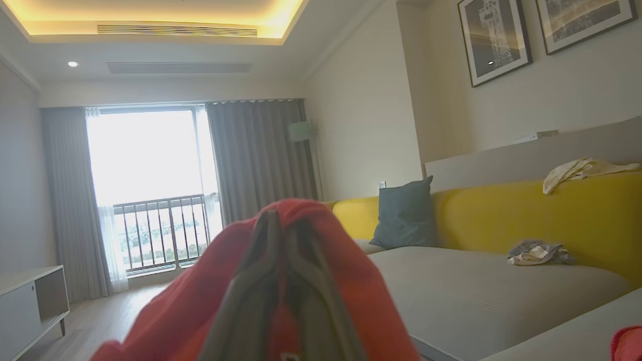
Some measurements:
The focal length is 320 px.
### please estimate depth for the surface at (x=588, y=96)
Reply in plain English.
Relative to the camera, the surface at (x=588, y=96) sits at a depth of 169.4 cm.

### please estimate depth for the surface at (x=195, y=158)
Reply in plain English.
Relative to the camera, the surface at (x=195, y=158) sits at a depth of 358.1 cm.

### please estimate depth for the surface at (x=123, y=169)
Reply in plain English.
Relative to the camera, the surface at (x=123, y=169) sits at a depth of 323.7 cm.

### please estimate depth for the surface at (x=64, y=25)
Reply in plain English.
Relative to the camera, the surface at (x=64, y=25) sits at a depth of 236.2 cm.

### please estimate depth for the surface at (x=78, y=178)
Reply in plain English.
Relative to the camera, the surface at (x=78, y=178) sits at a depth of 288.2 cm.

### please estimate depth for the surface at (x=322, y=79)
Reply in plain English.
Relative to the camera, the surface at (x=322, y=79) sits at a depth of 363.5 cm.

